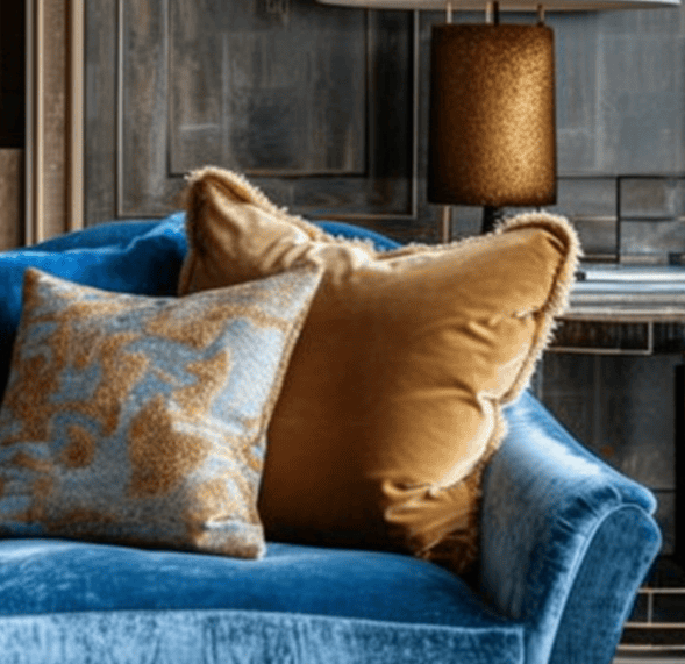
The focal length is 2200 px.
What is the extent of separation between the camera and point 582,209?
172 inches

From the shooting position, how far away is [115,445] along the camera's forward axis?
2.73 metres

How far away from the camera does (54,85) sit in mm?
4316

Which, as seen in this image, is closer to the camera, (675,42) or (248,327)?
(248,327)

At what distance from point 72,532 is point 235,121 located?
173cm

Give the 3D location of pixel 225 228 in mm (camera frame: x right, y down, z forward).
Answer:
(-162, -143, 3032)

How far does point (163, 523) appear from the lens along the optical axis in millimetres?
2695

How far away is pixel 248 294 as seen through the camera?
112 inches

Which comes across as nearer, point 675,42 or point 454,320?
point 454,320

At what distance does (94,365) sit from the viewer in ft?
9.13

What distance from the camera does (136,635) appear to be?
247 centimetres

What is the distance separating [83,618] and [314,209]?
1.98 meters

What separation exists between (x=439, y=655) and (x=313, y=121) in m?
2.04

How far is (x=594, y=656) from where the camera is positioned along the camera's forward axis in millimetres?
2489

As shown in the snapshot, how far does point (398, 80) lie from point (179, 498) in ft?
6.02

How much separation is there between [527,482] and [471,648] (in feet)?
0.80

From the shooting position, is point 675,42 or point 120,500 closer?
point 120,500

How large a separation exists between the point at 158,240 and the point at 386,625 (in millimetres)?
878

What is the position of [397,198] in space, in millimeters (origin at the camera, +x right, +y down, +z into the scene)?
(108, -265, 4369)

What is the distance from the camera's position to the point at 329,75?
4349 millimetres

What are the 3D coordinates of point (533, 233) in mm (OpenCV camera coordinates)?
(249, -129, 2882)
